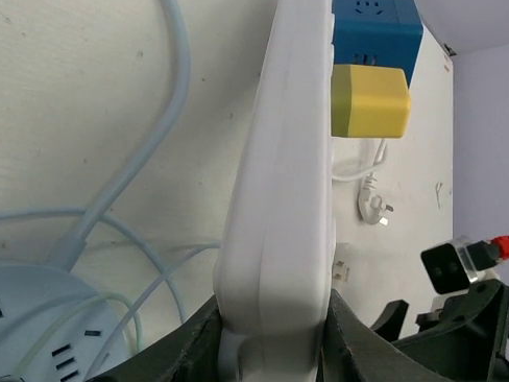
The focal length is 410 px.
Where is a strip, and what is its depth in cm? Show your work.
Location: (284, 161)
Edge pixels: (235, 181), (331, 189)
Span in the image = √((331 - 235)² + (189 - 181)²) = 96 px
Real span ≈ 2.9 cm
Distance from the camera = focal length × real span / span in the image = 410 × 2.9 / 96 = 12.4 cm
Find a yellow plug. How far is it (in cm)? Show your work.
Location: (369, 100)
Edge pixels: (370, 66), (370, 137)
Span in the image = 137 - 66 = 71 px
Real span ≈ 4.0 cm
Distance from the camera = focal length × real span / span in the image = 410 × 4.0 / 71 = 23.1 cm
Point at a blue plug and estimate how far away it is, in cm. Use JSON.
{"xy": [376, 30], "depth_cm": 26.0}
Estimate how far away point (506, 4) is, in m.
0.651
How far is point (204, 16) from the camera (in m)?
0.270
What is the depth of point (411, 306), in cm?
58.4
